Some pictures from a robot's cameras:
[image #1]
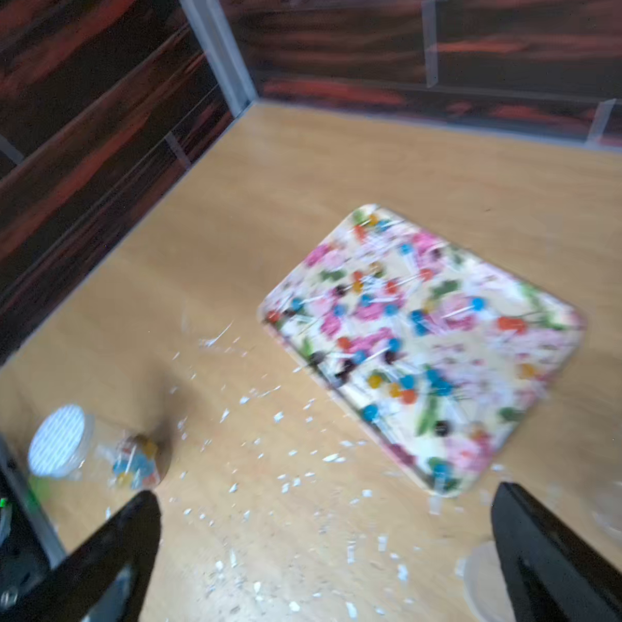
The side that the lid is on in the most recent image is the left.
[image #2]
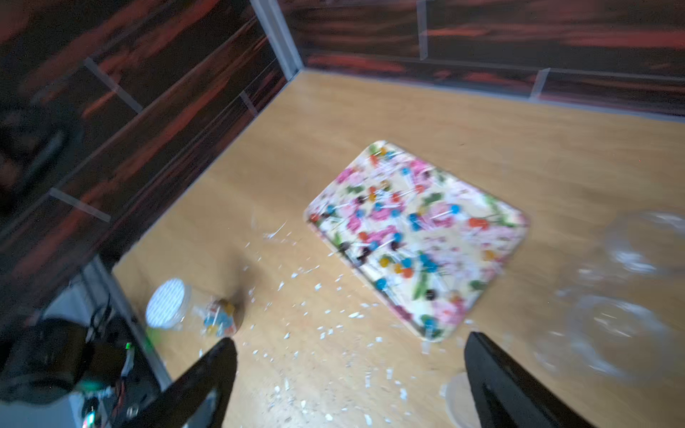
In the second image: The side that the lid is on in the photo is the left.
